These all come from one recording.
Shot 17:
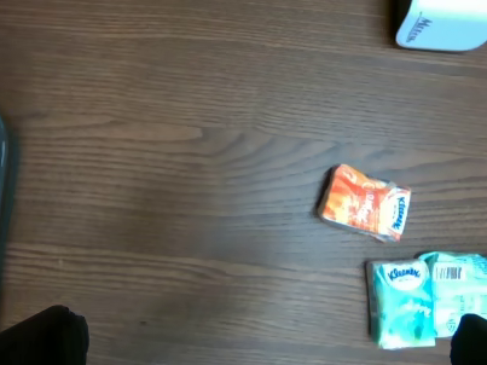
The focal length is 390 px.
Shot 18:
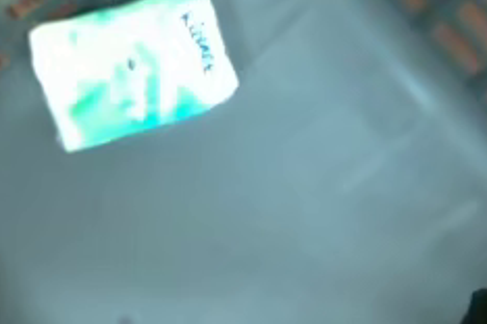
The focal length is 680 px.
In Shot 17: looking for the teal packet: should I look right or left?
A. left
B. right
B
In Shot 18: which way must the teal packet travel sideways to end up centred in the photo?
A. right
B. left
A
